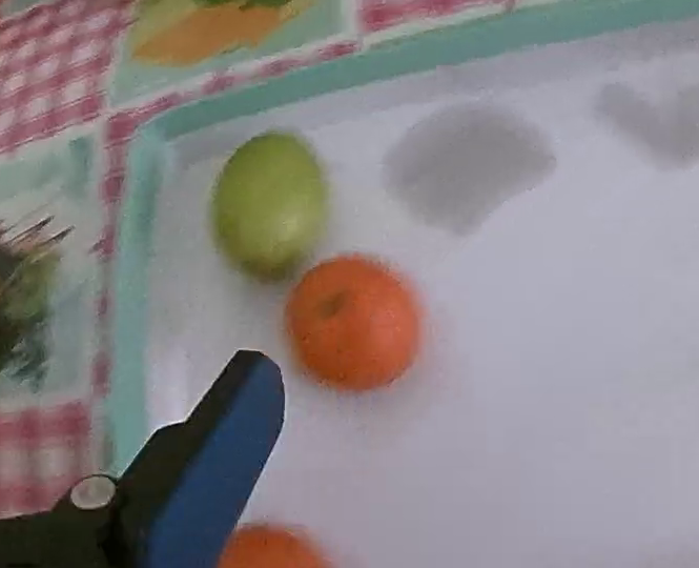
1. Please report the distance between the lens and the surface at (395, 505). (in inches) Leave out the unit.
7.0
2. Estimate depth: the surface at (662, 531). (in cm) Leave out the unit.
15.3
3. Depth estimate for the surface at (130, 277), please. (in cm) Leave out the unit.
20.7
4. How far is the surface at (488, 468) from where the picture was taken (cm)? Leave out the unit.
17.4
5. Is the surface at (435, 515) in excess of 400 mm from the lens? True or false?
False
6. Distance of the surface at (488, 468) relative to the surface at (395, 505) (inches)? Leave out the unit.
1.1
